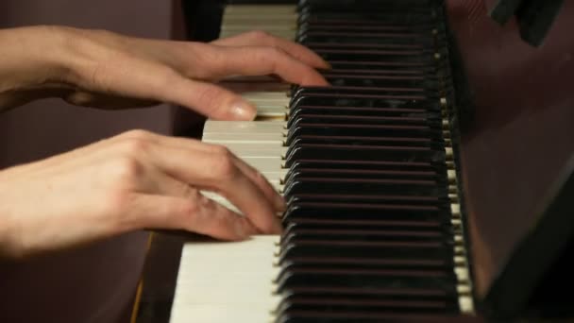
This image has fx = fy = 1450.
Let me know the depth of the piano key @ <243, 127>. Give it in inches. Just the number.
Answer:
36.0
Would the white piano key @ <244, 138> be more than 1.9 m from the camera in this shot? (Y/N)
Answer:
N.
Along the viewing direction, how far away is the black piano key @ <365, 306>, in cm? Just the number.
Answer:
75.2
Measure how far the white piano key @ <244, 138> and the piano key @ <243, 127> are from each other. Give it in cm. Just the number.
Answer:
1.6
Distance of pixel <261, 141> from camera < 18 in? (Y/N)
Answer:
N.
